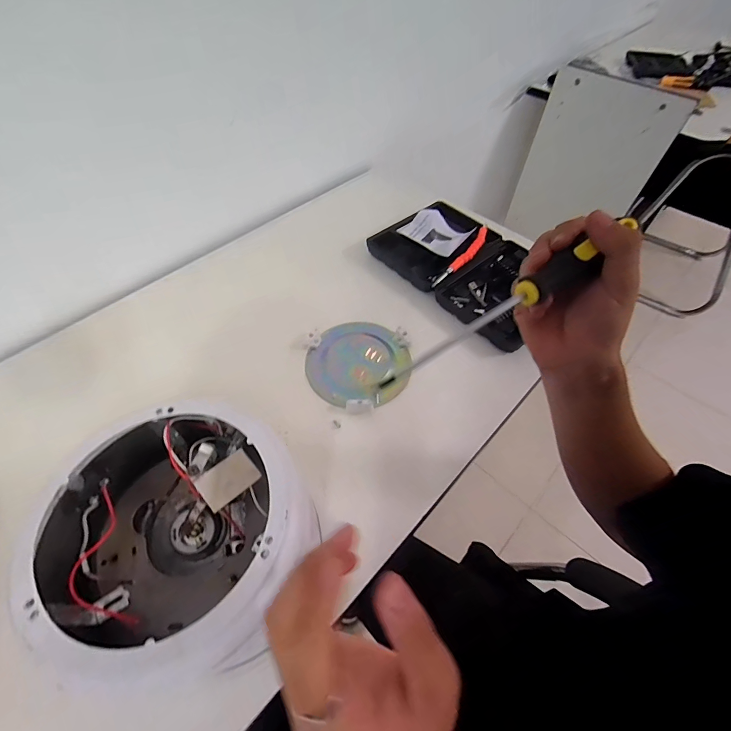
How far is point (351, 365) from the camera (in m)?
0.560
